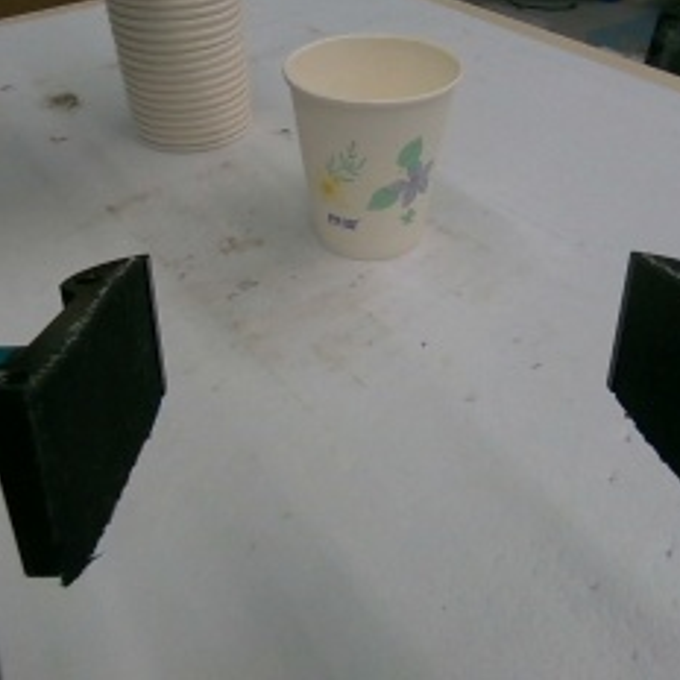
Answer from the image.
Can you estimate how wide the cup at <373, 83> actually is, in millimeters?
57 mm.
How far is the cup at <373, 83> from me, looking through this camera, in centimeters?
29.3 cm.
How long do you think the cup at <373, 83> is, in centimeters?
10.0 cm.
